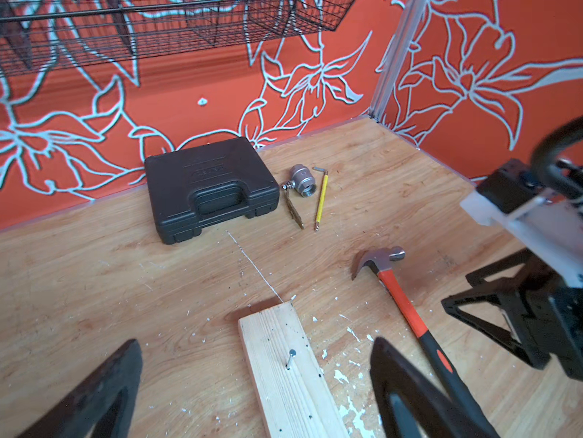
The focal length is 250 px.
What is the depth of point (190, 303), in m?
0.38
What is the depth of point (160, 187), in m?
0.45
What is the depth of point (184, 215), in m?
0.42
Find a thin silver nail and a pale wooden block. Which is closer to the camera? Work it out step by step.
Thin silver nail: at (291, 355), depth ≈ 26.0 cm
Pale wooden block: at (289, 382), depth ≈ 28.7 cm
Depths: 26.0 < 28.7
Closer to the camera: thin silver nail
